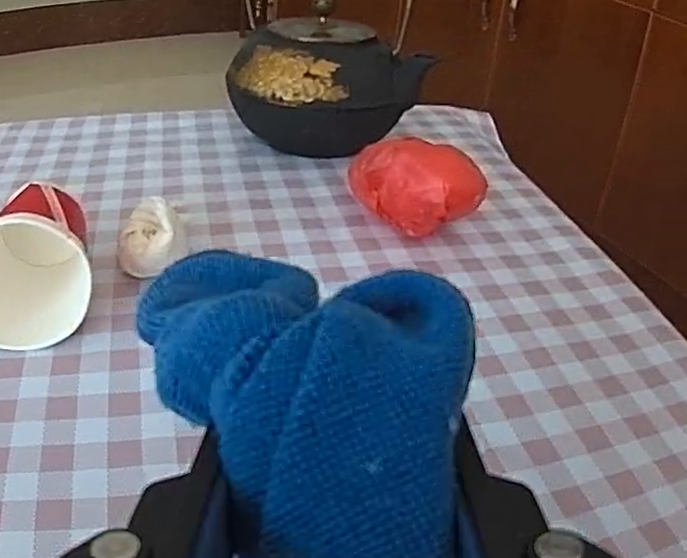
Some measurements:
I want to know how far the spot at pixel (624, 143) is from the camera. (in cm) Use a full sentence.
Measured from the camera, the spot at pixel (624, 143) is 107.4 cm away.
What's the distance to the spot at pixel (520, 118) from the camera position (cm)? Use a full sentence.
The spot at pixel (520, 118) sits 129.4 cm from the camera.
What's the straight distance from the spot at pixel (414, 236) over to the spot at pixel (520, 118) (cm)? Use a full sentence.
The segment joining the spot at pixel (414, 236) and the spot at pixel (520, 118) has a length of 100.6 cm.
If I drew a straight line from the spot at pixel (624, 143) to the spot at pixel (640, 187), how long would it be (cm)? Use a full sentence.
distance from the spot at pixel (624, 143) to the spot at pixel (640, 187) is roughly 8.6 cm
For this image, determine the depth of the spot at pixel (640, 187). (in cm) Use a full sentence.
The depth of the spot at pixel (640, 187) is 106.3 cm.
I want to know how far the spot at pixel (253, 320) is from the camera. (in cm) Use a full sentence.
From the lens, the spot at pixel (253, 320) is about 10.6 cm away.
